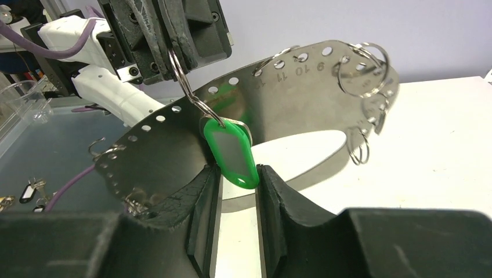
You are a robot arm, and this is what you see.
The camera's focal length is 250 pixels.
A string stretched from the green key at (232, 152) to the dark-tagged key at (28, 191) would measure 57.2 centimeters.
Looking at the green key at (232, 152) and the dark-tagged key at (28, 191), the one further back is the dark-tagged key.
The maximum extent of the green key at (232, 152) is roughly 3.7 centimeters.
